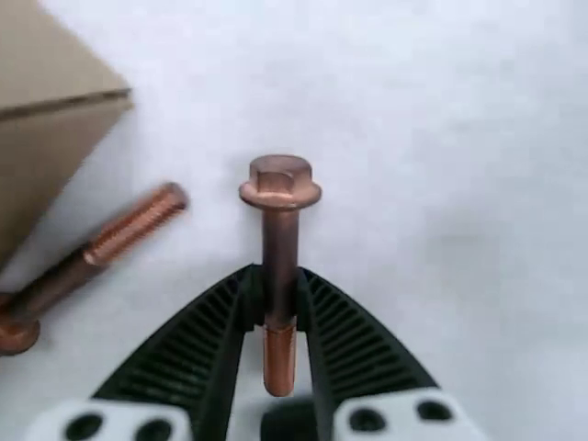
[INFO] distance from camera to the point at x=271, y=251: 12 centimetres
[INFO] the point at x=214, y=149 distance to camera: 12 centimetres
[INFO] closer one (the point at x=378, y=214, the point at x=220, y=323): the point at x=220, y=323
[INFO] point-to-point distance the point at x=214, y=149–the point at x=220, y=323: 5 centimetres
